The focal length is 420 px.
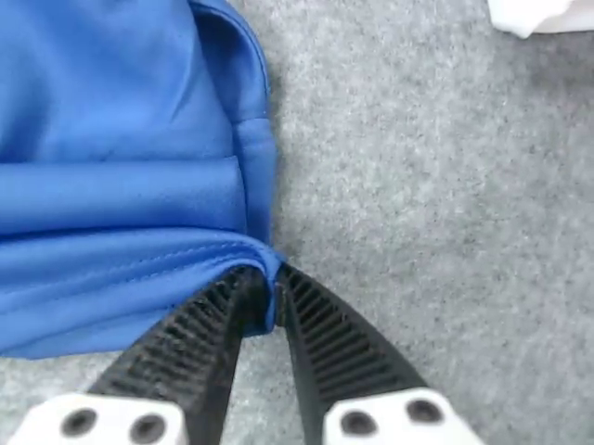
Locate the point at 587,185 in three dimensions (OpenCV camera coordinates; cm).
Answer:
(9.8, -1.1, 14.0)

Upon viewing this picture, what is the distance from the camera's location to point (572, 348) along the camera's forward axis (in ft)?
0.450

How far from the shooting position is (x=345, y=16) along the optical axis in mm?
145

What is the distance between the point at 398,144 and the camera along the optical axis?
5.58 inches

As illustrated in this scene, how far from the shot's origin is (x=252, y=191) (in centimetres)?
13.3

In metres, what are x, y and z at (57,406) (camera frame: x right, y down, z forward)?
(-0.042, 0.034, 0.075)

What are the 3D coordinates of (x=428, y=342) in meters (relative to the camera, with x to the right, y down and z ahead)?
(0.044, 0.041, 0.137)

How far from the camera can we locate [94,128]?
0.129 meters

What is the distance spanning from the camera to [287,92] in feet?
0.469

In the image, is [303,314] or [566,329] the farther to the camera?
[566,329]

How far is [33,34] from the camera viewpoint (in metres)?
0.126

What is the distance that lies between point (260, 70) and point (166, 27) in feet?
0.099

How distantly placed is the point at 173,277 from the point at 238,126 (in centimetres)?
5.1

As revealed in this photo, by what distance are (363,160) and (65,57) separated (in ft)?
0.321

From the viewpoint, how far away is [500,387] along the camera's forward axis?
0.136 m

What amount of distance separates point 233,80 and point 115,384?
9.3cm

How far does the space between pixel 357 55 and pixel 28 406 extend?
160 mm

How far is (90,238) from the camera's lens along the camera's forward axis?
4.82 inches

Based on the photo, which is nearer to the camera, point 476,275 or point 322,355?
point 322,355

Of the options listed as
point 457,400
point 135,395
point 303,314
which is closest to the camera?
point 135,395

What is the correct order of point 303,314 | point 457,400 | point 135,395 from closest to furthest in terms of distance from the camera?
point 135,395
point 303,314
point 457,400

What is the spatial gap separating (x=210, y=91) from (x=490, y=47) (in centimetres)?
9.5
